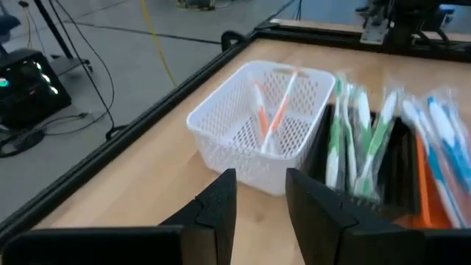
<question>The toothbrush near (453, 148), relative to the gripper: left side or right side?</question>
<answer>right</answer>
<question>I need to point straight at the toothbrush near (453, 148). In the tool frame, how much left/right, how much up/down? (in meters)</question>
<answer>0.227 m right, 0.047 m down</answer>
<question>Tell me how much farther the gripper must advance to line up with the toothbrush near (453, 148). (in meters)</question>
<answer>0.142 m</answer>
